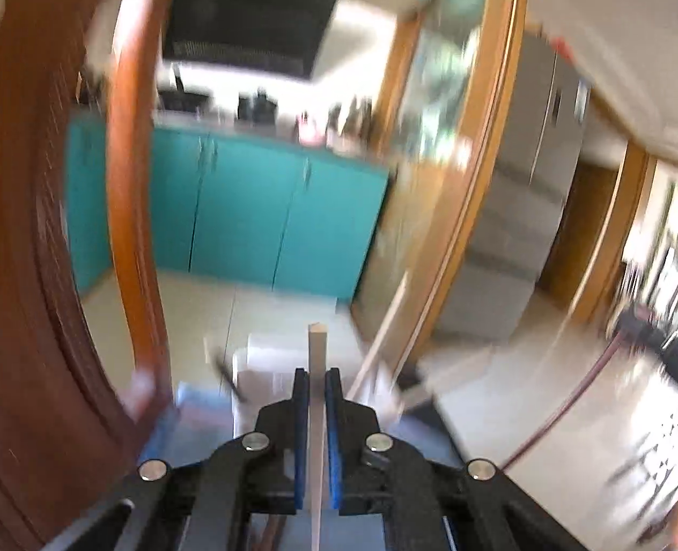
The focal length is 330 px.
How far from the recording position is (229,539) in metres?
0.047

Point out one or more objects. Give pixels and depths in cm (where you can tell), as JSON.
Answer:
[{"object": "pale container", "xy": [270, 365], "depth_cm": 28.3}, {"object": "pale chopstick", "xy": [317, 434]}]

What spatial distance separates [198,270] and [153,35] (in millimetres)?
1414

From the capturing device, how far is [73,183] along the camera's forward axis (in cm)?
82.4

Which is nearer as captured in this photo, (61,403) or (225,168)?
(61,403)

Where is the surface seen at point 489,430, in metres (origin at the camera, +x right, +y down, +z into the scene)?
(0.624, 0.610, 1.128)

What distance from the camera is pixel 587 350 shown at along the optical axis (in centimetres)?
233.0

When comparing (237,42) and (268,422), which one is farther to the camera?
(237,42)

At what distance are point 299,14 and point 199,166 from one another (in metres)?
0.932

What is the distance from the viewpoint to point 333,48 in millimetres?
1609

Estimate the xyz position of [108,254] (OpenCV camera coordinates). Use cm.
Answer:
(-106.6, -11.8, 126.3)

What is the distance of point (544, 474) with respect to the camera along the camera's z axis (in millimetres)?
989

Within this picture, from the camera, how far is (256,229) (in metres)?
1.465

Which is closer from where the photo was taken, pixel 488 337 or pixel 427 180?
pixel 427 180

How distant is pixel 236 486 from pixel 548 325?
3.209m

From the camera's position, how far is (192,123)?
120.4cm

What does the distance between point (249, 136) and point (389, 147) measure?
28.83 inches

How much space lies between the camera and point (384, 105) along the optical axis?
5.668 feet
